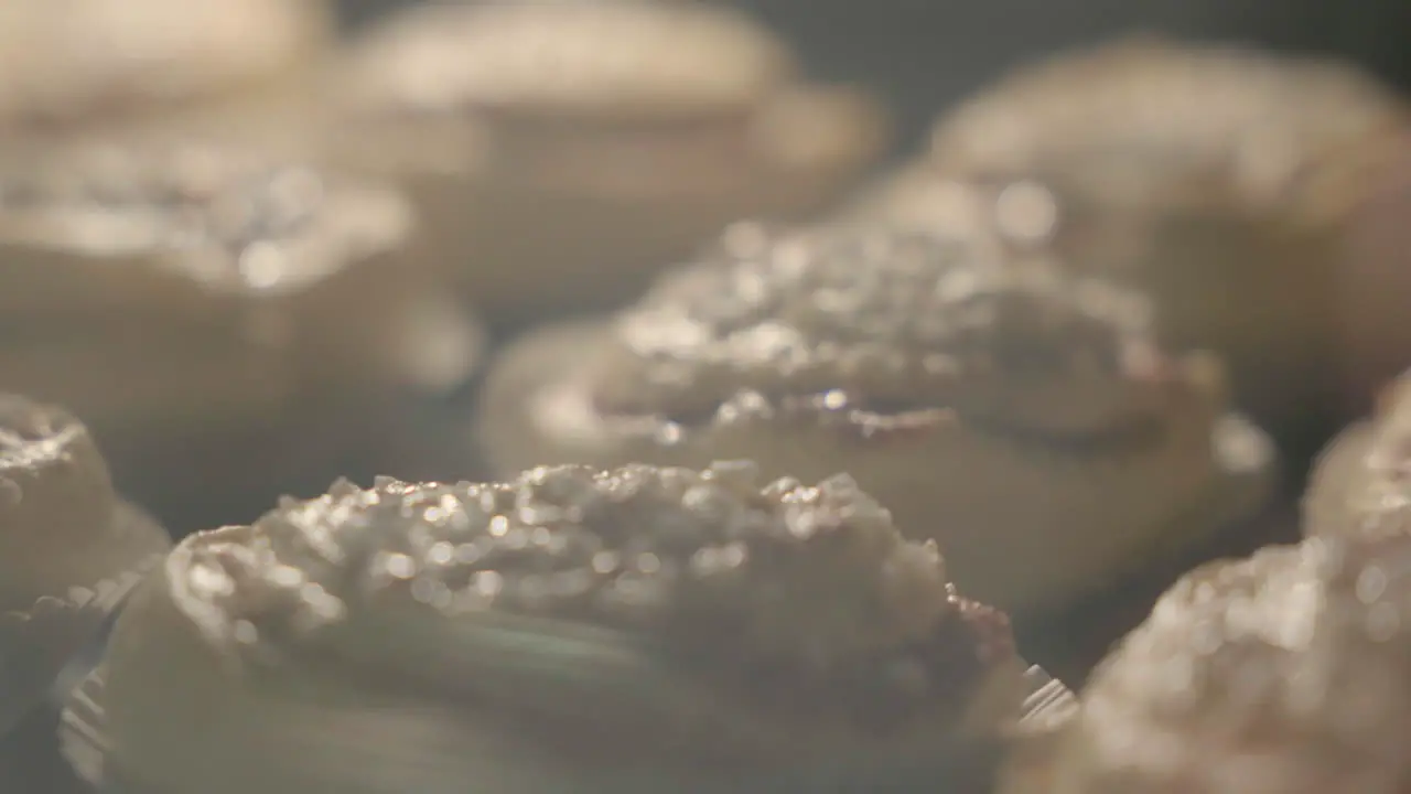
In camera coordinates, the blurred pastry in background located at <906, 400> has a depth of 20.3 cm.
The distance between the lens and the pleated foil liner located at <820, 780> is 15.6 cm.
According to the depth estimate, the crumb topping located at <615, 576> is 16.1 cm from the camera.
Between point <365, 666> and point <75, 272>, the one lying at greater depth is point <75, 272>.
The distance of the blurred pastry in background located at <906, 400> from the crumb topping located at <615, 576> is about 5.0 cm.
